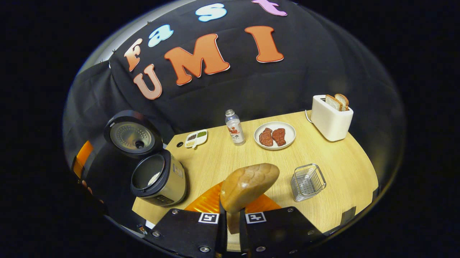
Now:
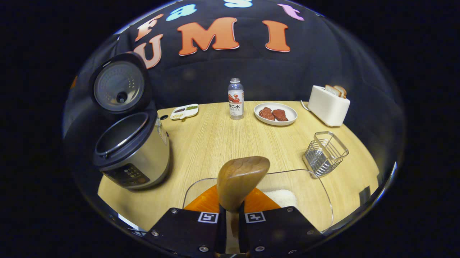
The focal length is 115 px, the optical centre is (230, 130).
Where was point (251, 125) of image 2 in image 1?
[251, 151]
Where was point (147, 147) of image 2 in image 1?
[169, 181]
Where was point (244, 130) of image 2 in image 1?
[244, 156]
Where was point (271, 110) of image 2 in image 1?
[271, 131]
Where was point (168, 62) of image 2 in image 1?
[170, 93]
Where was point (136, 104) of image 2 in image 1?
[153, 147]
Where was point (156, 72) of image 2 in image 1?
[163, 102]
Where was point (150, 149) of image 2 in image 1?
[171, 182]
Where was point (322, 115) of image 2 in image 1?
[324, 129]
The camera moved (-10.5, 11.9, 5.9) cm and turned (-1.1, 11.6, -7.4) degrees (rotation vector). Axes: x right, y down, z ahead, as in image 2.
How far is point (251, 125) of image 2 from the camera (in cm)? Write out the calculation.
Same point in image 1: (251, 151)
Lens distortion: small
With the camera's turn undone = (251, 151) rotated by (1.1, -11.6, 7.4) degrees = (225, 149)
Disparity in x = 225 - 251 = -26 px
Pixels from centre = 225 - 230 = -5 px
Depth = (focal length * move right - pixels from centre * move ahead) / disparity = (115 * (-10.5) - (-5) * 5.9) / (-26) = (-1207.5 - (-29.5)) / (-26) = -1178 / (-26) = 45.3 cm
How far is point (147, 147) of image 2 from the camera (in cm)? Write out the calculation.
Same point in image 1: (169, 181)
Lens distortion: too large to triangulate
Depth by eye ~ 18.2 cm
